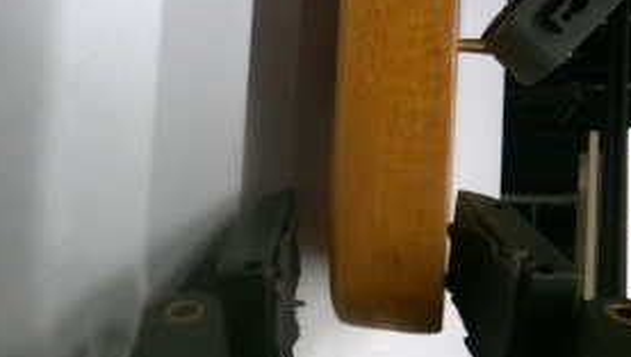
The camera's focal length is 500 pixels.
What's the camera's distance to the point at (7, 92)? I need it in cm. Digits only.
6
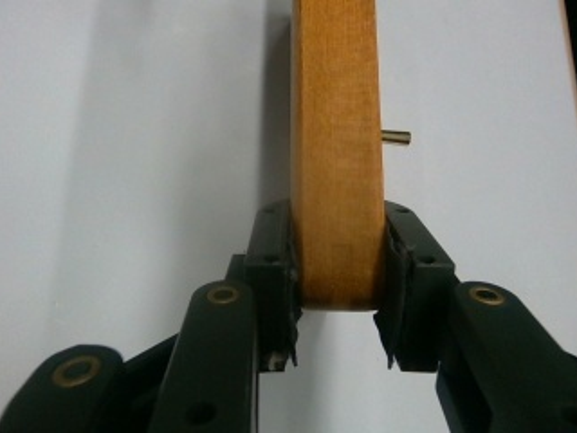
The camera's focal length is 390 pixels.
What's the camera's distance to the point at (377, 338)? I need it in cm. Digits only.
22
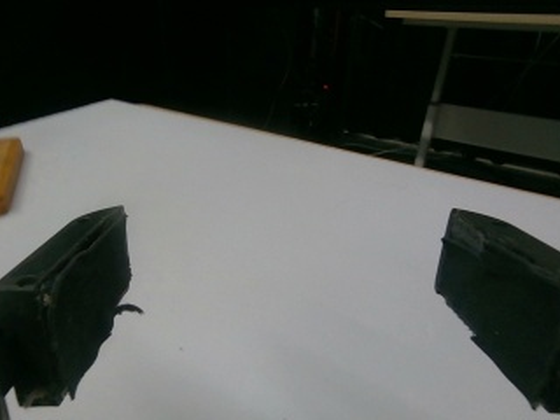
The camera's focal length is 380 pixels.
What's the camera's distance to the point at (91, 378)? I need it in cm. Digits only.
20
